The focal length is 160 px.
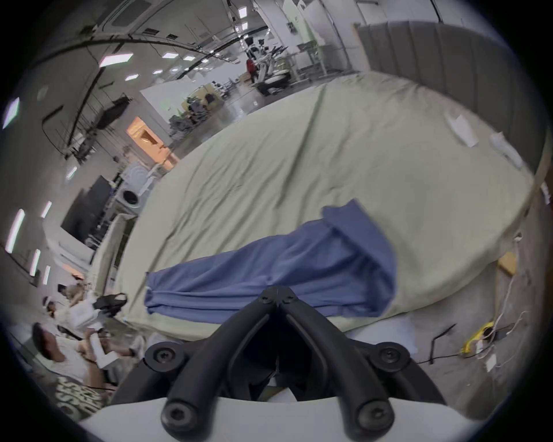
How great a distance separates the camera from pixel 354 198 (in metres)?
0.27

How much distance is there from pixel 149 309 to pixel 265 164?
56.1 cm

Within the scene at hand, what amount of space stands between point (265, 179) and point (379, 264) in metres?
0.32

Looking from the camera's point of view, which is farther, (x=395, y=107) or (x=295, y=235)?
(x=395, y=107)

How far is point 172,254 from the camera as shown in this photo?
42.7 centimetres

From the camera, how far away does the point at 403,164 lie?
25.0 centimetres

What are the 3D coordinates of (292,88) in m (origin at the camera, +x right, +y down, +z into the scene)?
(0.339, -2.852, 2.754)

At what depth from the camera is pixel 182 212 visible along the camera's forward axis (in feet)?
1.76

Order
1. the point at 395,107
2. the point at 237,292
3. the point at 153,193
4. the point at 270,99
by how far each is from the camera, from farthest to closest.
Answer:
the point at 270,99 → the point at 153,193 → the point at 395,107 → the point at 237,292

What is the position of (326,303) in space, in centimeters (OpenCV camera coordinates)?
(6.5, 10.7, 19.1)

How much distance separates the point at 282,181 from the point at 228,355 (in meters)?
0.35

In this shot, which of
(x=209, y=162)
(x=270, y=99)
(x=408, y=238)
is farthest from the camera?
(x=270, y=99)

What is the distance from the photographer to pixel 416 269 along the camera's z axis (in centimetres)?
16.1

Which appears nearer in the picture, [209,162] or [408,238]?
[408,238]

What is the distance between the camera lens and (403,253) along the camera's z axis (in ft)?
0.59

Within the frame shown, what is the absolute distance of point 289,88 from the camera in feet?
9.19

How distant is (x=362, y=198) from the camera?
0.26 metres

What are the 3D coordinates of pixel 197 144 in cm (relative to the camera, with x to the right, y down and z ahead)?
(-199.2, -193.3, 352.9)

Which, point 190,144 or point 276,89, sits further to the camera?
point 190,144

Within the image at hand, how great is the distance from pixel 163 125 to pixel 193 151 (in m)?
6.46

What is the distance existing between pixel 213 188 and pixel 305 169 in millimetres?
312

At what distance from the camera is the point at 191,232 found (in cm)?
43.4

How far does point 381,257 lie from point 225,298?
25.2cm
